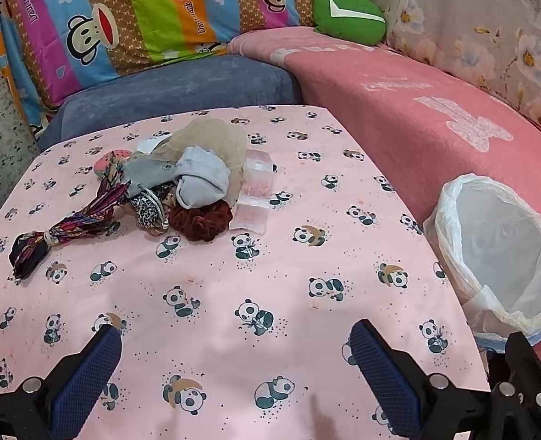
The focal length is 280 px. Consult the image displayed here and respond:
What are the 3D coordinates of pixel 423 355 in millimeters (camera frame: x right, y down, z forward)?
(146, 120, 212)

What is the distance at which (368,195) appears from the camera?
367mm

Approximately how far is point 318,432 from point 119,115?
29.27 inches

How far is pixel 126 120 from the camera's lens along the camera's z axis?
0.612 m

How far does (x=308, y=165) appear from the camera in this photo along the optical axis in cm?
41.2

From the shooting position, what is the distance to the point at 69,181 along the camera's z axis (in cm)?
39.3

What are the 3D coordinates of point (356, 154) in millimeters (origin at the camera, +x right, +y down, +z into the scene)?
(142, -109, 444)

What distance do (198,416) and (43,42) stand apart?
1.065 m

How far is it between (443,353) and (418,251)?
12.5 centimetres

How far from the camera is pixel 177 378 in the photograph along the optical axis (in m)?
0.196

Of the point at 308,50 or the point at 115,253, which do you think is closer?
the point at 115,253

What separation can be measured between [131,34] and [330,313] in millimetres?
1048

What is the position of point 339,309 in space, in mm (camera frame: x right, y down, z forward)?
(66, 82, 249)

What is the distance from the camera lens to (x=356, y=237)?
311 mm

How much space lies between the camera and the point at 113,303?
0.241 m

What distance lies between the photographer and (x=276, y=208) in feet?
1.125

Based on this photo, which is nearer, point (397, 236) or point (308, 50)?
point (397, 236)

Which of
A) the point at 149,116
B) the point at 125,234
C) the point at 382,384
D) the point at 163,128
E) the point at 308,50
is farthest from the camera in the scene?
the point at 308,50

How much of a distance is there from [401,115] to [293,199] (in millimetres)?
358

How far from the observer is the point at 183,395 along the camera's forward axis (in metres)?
0.186

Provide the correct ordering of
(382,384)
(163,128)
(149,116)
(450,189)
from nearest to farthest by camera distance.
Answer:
(382,384), (450,189), (163,128), (149,116)

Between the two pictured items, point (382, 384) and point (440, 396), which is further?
point (382, 384)

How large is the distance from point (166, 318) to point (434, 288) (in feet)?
0.913
